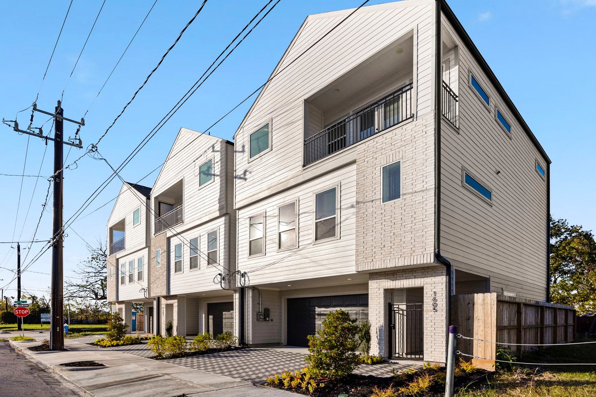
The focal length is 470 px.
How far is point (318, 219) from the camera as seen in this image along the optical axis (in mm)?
15070

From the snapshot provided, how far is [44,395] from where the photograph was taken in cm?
971

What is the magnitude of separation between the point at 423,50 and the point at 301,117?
5.14 meters

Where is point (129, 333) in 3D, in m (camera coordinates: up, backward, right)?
(-9.55, -33.16, -11.87)

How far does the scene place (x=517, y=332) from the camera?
1214cm

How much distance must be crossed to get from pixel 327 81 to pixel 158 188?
14.4 metres

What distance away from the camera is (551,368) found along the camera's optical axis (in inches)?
421

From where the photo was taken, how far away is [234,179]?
19.6 m

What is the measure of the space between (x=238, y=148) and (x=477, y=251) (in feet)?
34.3

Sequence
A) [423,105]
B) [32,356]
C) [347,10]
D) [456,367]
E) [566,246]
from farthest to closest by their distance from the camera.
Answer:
[566,246], [32,356], [347,10], [423,105], [456,367]

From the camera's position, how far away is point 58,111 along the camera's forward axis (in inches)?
839

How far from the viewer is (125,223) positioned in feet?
104

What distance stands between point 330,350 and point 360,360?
2933 mm

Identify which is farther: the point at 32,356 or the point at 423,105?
the point at 32,356

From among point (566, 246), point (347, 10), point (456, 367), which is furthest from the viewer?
point (566, 246)

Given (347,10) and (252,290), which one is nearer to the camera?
(347,10)

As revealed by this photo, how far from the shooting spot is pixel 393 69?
14812mm

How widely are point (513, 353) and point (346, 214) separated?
5.67m

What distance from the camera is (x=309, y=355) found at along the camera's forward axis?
409 inches

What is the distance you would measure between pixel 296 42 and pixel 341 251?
797 cm

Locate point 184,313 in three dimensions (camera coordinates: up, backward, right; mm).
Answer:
(-6018, -24609, -5957)

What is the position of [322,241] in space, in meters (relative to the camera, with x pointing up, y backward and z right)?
(-1.36, -14.72, 0.76)
